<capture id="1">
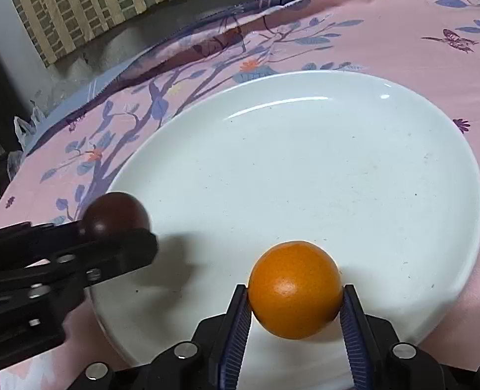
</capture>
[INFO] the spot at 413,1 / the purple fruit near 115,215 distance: 53 centimetres
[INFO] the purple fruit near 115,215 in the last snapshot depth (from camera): 15 centimetres
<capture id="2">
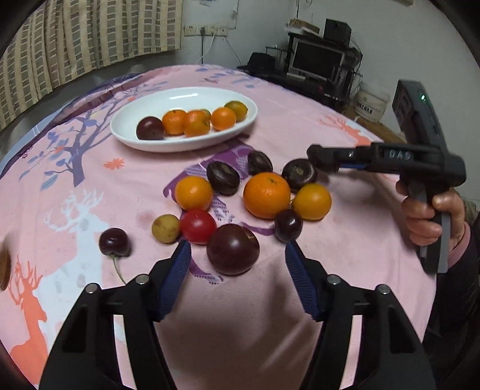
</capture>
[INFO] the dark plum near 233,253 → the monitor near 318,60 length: 159 centimetres
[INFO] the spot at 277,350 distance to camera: 10 centimetres
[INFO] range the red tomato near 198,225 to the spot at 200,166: 10 centimetres
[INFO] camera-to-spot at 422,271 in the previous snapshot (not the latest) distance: 12 centimetres
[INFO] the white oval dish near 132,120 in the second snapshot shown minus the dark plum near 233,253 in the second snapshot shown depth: 16 centimetres
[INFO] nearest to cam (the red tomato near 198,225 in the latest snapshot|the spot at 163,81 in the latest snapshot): The red tomato near 198,225 in the latest snapshot
